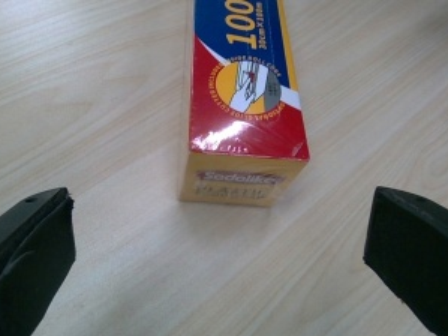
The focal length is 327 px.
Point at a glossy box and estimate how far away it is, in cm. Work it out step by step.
Pixel: (248, 136)
Edge pixels: (190, 98), (300, 104)
Apparent size = √((300 - 190)² + (104 - 98)²) = 110 px
Physical size ≈ 5.0 cm
Depth = focal length × physical size / apparent size = 327 × 5.0 / 110 = 14.9 cm
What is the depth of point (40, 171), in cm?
17.6
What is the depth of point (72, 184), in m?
0.175
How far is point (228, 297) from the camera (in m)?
0.159
